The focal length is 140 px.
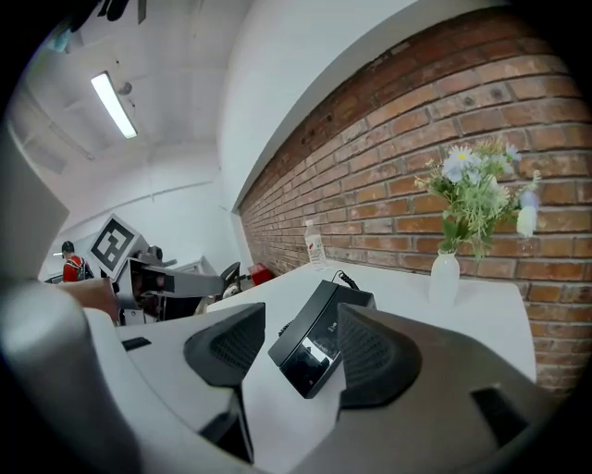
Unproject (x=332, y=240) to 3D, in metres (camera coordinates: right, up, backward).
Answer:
(0.173, -0.022, -0.663)

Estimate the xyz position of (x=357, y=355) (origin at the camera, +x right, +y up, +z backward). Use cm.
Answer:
(3.8, -7.4, -6.7)

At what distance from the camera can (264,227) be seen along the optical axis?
1519mm

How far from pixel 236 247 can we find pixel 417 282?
2858 millimetres

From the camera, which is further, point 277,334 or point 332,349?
point 277,334

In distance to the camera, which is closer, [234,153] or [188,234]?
[234,153]

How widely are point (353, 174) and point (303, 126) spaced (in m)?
0.387

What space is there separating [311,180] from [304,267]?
0.445 meters

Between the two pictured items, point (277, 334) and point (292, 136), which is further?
point (292, 136)

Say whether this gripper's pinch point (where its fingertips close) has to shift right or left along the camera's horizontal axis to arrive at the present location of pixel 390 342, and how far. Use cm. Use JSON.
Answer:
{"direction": "right", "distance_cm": 5.0}

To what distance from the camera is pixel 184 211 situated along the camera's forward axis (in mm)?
2227

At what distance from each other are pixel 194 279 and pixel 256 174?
1133 millimetres

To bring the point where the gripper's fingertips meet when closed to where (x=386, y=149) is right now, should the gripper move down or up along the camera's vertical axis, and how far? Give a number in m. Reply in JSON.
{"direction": "up", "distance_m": 0.318}

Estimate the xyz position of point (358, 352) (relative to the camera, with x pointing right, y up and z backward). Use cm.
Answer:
(3.8, -7.2, -6.7)

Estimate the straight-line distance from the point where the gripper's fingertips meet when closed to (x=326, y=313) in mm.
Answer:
163

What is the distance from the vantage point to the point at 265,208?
1320 mm

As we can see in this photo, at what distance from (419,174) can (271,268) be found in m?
1.644

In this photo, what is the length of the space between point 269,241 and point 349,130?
1.240 m

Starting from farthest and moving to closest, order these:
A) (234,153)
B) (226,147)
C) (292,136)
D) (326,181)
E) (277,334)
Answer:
(226,147) > (234,153) > (292,136) > (326,181) > (277,334)

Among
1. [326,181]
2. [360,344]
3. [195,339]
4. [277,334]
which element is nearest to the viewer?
[195,339]

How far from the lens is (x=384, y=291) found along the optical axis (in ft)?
1.135

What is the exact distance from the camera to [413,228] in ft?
1.138

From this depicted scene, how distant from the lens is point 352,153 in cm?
44.6

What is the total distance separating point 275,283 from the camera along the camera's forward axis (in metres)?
0.585

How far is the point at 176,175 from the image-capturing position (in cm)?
211.6

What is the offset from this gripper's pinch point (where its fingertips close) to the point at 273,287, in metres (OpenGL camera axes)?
(-0.091, -0.163, -0.453)

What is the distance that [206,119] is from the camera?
73.12 inches
